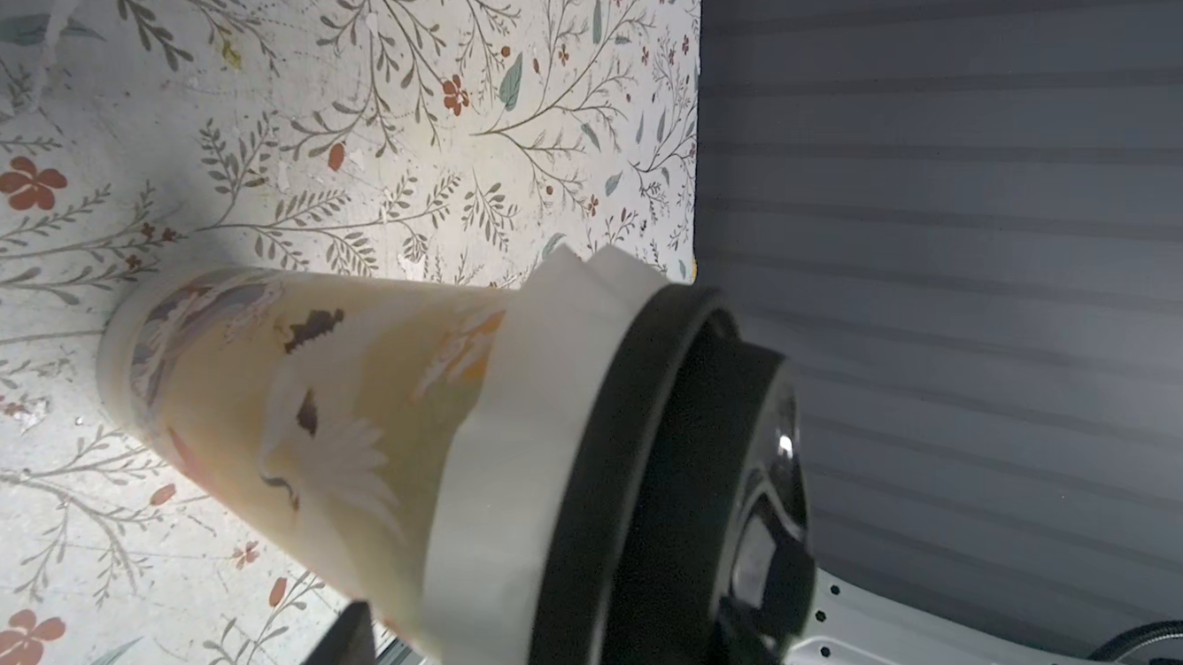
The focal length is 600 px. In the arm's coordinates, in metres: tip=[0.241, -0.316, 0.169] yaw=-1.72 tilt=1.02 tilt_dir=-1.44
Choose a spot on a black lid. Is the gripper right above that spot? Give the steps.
Black lid: pixel (681, 525)
Going straight down, the gripper lands at: (528, 628)
Error right in the image ~ 0.004 m
Error up in the image ~ 0.024 m
Image right, in the arm's axes = (cos(yaw), sin(yaw)) = (cos(-1.72), sin(-1.72)) = (-0.149, -0.989)
Image up, in the arm's axes = (-sin(yaw), cos(yaw)) = (0.989, -0.149)
Move = error right * image right + error up * image up = 0.004 * (-0.149, -0.989) + 0.024 * (0.989, -0.149) = (0.023, -0.008) m
Goal = tip + move = (0.241, -0.316) + (0.023, -0.008) = (0.264, -0.324) m
Distance to move = sqrt(0.023**2 + (-0.008)**2) = 0.024 m
Lined up (within 0.02 m)? 0.024 >= 0.02, so no
